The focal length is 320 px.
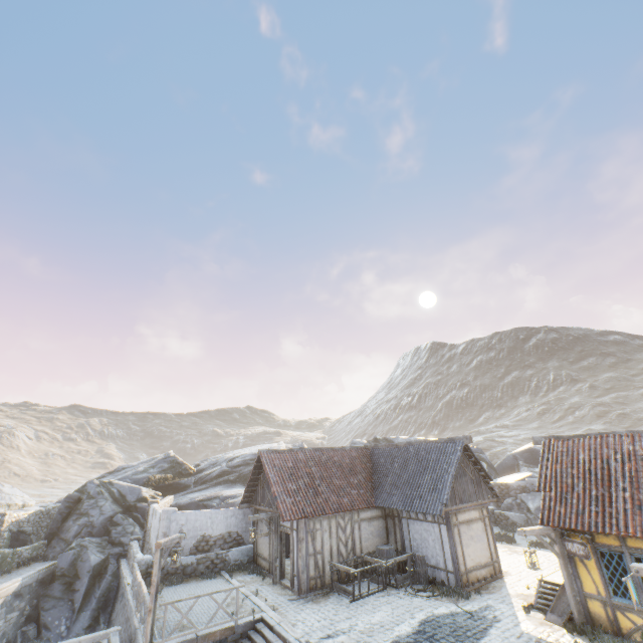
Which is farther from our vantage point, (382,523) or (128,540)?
(128,540)

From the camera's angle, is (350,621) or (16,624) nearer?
(350,621)

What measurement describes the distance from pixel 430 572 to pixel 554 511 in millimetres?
6664

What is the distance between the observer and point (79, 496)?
24578mm

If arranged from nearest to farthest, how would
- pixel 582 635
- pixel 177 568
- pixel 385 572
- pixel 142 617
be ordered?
pixel 582 635 < pixel 142 617 < pixel 385 572 < pixel 177 568

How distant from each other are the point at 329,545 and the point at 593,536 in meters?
10.4

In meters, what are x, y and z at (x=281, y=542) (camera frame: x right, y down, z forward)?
(-1.99, 11.05, 16.11)

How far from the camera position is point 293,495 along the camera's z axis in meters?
15.8

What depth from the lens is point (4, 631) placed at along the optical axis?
1670cm

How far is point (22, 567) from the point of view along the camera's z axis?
20.3 metres

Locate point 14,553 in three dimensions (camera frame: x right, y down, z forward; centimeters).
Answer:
(-1945, 1468, 2038)

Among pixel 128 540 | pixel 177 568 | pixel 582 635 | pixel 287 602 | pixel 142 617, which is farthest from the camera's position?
pixel 128 540

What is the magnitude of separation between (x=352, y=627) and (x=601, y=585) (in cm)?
815

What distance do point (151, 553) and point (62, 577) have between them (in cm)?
624

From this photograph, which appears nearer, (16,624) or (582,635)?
(582,635)

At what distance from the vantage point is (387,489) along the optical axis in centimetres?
1730

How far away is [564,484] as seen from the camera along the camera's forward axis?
11.8m

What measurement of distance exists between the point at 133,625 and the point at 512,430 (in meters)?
72.3

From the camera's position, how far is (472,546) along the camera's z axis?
14.5m

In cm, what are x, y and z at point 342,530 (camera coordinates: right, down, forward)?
(101, 1030, 1580)

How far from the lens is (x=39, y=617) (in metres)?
18.9

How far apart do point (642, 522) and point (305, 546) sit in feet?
39.9

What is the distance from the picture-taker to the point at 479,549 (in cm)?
1470
